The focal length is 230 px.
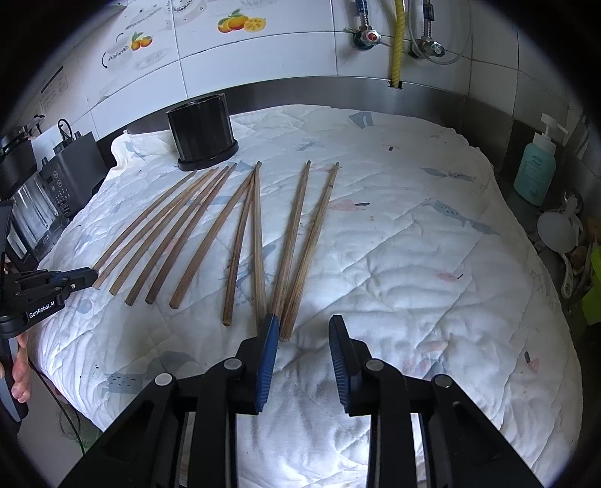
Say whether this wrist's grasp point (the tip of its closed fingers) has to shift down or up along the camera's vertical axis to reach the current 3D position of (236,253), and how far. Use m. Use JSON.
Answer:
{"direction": "up", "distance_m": 0.041}

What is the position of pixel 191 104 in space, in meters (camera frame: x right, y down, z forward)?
(-0.199, -0.279, 0.310)

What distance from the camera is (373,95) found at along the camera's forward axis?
1.187 ft

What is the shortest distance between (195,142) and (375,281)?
0.326 m

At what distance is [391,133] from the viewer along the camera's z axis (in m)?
0.354

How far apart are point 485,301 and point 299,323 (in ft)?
0.458

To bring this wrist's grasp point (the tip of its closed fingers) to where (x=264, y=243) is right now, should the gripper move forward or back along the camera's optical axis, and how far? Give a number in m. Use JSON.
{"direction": "forward", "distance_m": 0.061}

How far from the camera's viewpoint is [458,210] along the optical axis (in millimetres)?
203

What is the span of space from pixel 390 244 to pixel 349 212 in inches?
2.07

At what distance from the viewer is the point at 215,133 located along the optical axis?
11.91 inches

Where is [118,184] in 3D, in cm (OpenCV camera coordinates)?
(-39.4, -16.2, 36.2)

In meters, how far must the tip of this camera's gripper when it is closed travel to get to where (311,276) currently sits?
0.041

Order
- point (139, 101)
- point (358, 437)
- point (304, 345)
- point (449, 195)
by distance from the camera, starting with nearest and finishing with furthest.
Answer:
1. point (358, 437)
2. point (304, 345)
3. point (449, 195)
4. point (139, 101)

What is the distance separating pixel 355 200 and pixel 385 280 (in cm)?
10.1

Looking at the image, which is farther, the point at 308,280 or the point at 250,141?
the point at 250,141

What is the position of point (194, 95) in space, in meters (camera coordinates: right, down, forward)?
(-0.236, -0.363, 0.373)

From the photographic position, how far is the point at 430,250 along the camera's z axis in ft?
0.554

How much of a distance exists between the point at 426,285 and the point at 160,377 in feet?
0.537

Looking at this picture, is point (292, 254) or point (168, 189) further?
point (168, 189)

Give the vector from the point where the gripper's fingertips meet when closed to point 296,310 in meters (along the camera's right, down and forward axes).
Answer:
(-0.004, -0.005, 0.013)

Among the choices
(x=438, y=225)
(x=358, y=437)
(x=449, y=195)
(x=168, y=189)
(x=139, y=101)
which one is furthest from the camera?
(x=139, y=101)

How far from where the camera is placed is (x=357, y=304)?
0.468ft

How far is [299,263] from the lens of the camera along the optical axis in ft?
0.557

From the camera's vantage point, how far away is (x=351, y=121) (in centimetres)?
37.2

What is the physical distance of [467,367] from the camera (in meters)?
0.098

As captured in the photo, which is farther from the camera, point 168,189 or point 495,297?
point 168,189

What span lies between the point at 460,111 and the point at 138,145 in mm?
768
